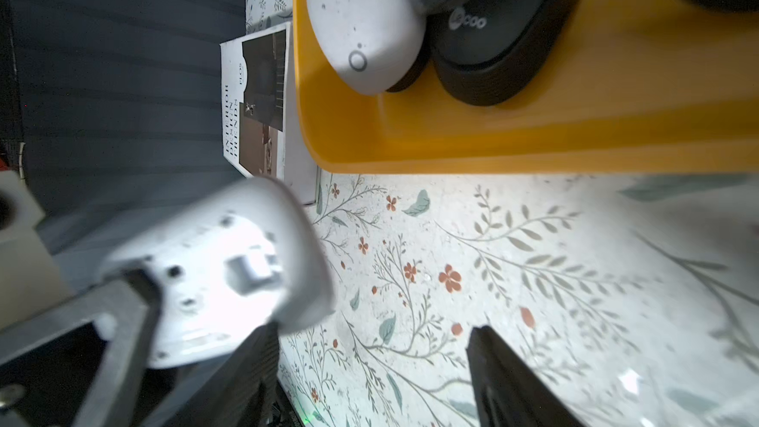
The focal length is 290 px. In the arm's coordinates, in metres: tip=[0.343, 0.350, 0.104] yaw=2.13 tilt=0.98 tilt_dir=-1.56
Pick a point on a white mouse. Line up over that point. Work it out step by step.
White mouse: pixel (367, 24)
Where the gripper would land: (515, 277)
Error right in the picture ≈ -0.039 m
Error up in the picture ≈ 0.118 m
Picture right, in the arm's axes = (cos(yaw), sin(yaw)) = (cos(2.13), sin(2.13)) = (-0.531, 0.848)
Picture up, in the arm's axes = (-sin(yaw), cos(yaw)) = (-0.848, -0.531)
Move = error right · picture right + error up · picture up = -0.039 · (-0.531, 0.848) + 0.118 · (-0.848, -0.531) = (-0.079, -0.096) m
Target = tip + move = (0.343, 0.350) + (-0.079, -0.096) = (0.264, 0.254) m
Distance to move = √((-0.079)² + (-0.096)²) = 0.124 m
Lined up before the move (within 0.02 m)? 0.124 ≥ 0.02, so no
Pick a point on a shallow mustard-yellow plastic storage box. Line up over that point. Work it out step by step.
Shallow mustard-yellow plastic storage box: pixel (665, 86)
Where the gripper would land: (515, 277)
Error right in the picture ≈ 0.055 m
Error up in the picture ≈ 0.081 m
Picture right, in the arm's axes = (cos(yaw), sin(yaw)) = (cos(2.13), sin(2.13)) = (-0.531, 0.848)
Picture up, in the arm's axes = (-sin(yaw), cos(yaw)) = (-0.848, -0.531)
Move = error right · picture right + error up · picture up = 0.055 · (-0.531, 0.848) + 0.081 · (-0.848, -0.531) = (-0.098, 0.004) m
Target = tip + move = (0.343, 0.350) + (-0.098, 0.004) = (0.245, 0.354) m
Distance to move = √((-0.098)² + 0.004²) = 0.098 m
Lined up before the move (within 0.02 m)? 0.098 ≥ 0.02, so no
